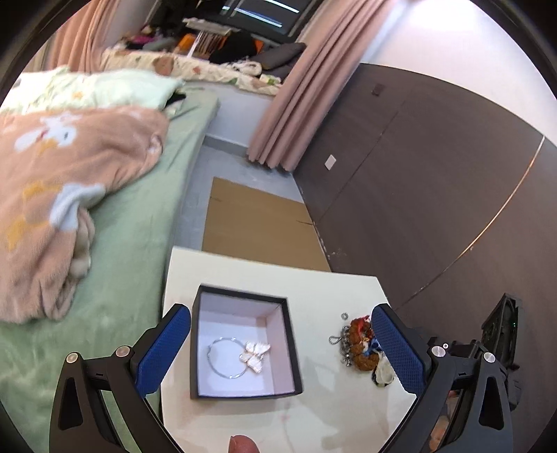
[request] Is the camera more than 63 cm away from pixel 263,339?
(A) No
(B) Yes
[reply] (A)
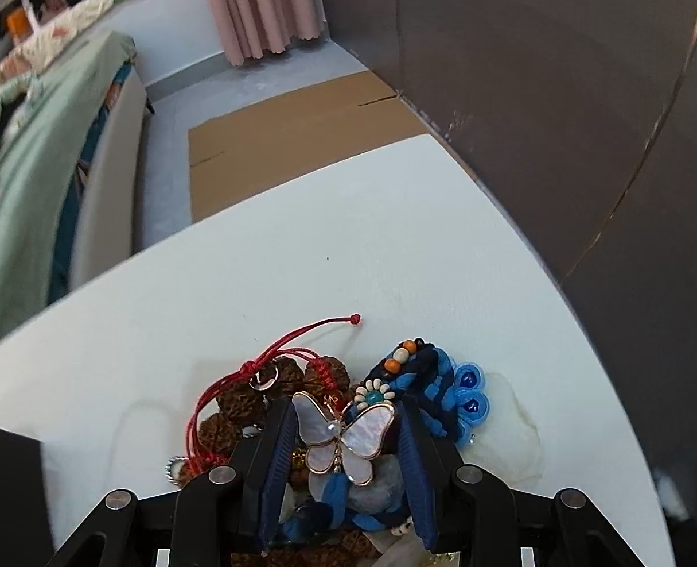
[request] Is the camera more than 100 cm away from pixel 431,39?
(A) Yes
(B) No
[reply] (B)
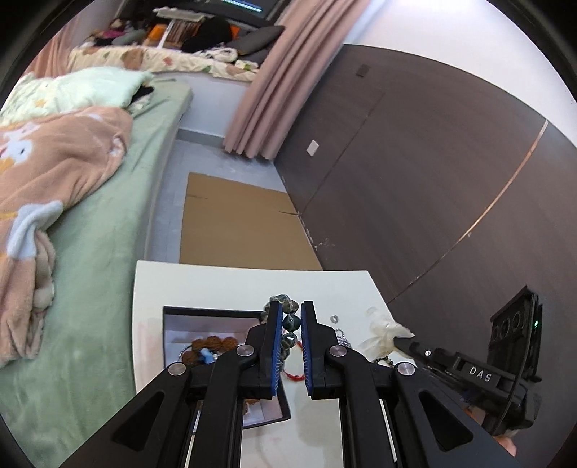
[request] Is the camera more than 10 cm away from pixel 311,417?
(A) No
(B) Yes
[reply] (B)
